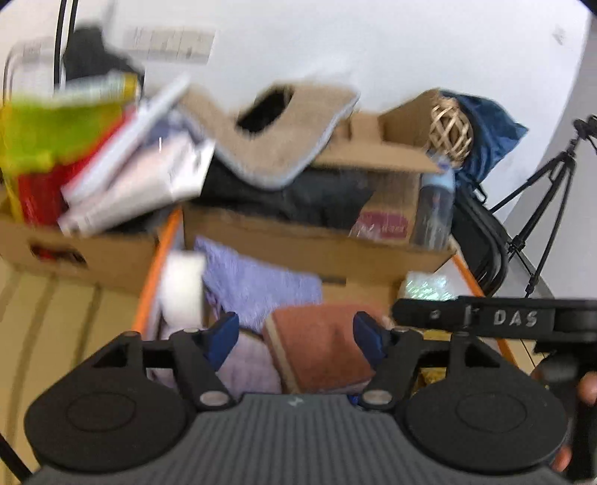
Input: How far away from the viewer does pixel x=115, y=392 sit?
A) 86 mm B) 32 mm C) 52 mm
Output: C) 52 mm
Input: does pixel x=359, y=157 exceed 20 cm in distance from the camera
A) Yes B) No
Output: A) Yes
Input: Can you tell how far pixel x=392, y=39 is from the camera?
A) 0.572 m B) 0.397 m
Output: A) 0.572 m
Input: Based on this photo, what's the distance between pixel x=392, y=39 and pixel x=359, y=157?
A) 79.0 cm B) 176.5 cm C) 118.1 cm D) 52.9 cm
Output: D) 52.9 cm
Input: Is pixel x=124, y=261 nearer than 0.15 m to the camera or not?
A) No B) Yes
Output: A) No
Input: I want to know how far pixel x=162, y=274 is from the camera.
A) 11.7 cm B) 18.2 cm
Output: B) 18.2 cm
